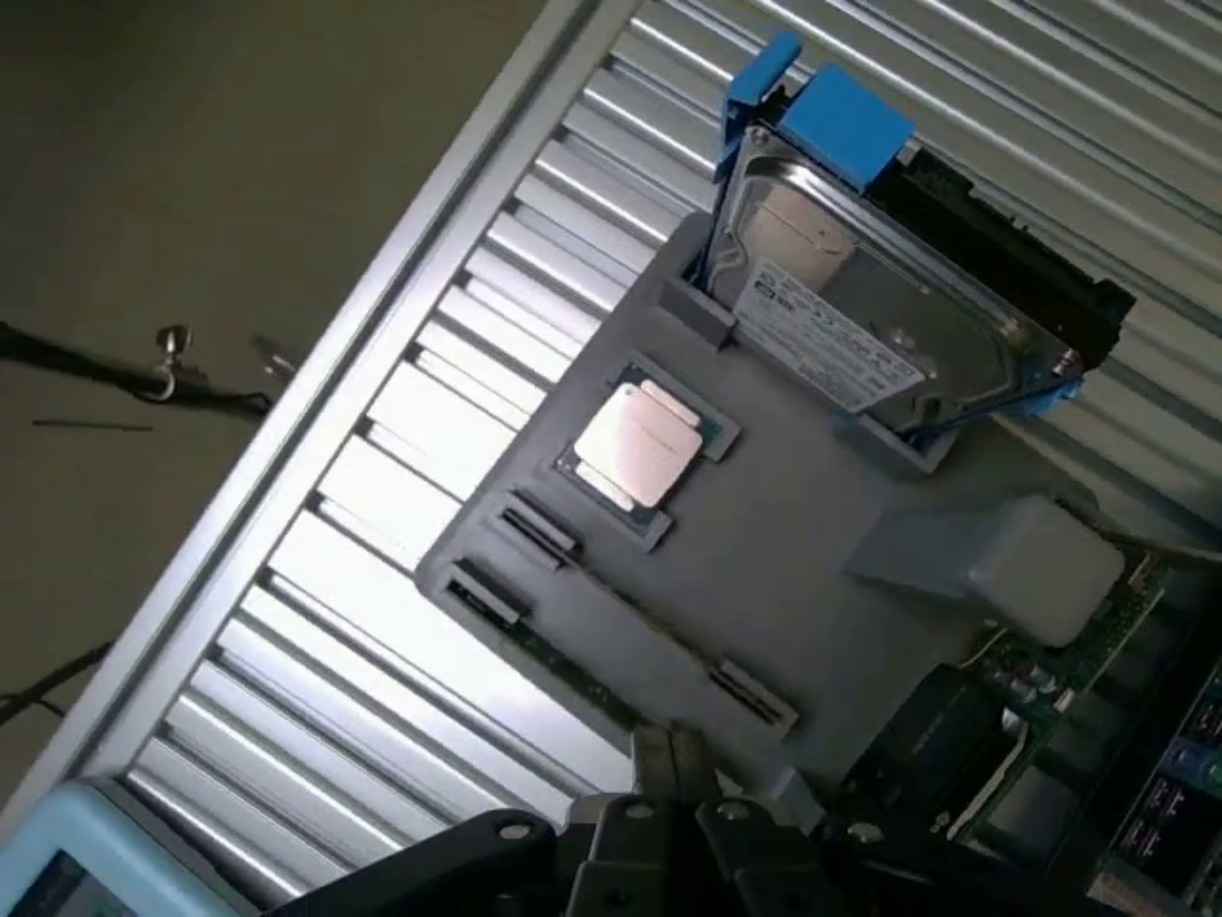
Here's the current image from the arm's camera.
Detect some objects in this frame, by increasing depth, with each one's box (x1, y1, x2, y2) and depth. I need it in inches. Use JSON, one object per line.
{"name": "silver hard drive", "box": [703, 124, 1073, 434], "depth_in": 8.5}
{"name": "green circuit board", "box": [953, 552, 1169, 841], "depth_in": 9.6}
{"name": "light blue device", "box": [0, 781, 260, 917], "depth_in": 11.4}
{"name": "silver CPU processor", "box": [575, 380, 703, 512], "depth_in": 12.1}

